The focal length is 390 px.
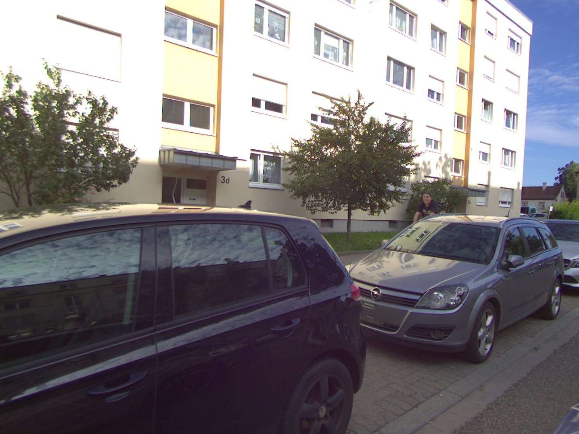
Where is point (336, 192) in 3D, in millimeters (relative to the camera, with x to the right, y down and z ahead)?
(1484, -729, 12279)

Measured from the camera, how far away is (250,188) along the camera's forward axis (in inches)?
571

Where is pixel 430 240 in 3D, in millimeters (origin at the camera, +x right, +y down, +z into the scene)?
(2226, 361, 6175)

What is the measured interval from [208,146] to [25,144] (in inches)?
244

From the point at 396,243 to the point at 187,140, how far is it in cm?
956

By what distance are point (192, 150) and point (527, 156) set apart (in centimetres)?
2803

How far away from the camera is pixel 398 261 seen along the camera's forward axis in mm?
4557

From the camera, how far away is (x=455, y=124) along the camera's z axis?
26286mm

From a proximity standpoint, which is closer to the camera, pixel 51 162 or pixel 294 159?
pixel 51 162

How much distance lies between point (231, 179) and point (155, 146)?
2.94 metres

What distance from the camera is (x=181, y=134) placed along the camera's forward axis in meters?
13.0

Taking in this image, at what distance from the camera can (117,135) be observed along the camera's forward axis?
996 cm

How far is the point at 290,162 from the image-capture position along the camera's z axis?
15.7 m

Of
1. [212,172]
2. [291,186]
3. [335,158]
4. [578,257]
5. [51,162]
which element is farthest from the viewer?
[212,172]

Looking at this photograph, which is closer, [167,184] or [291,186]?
[291,186]

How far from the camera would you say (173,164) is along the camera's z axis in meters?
12.6

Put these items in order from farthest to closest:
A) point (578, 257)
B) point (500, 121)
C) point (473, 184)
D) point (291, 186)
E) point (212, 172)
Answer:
point (500, 121)
point (473, 184)
point (212, 172)
point (291, 186)
point (578, 257)

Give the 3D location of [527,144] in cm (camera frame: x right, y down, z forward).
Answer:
(1847, -539, 3064)

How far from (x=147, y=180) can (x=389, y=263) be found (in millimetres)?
9547

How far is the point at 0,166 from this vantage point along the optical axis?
8068mm

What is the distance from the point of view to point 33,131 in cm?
821

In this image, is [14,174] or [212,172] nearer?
[14,174]

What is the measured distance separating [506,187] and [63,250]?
3225cm
